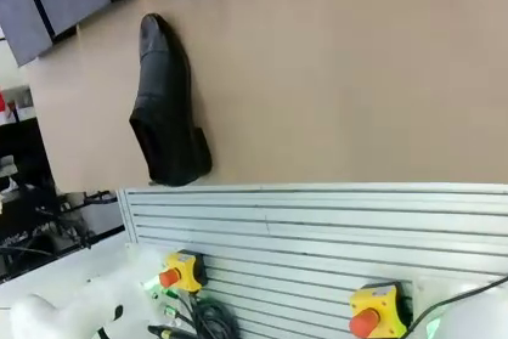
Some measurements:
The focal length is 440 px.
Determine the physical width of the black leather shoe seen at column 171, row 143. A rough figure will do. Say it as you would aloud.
Nine centimetres
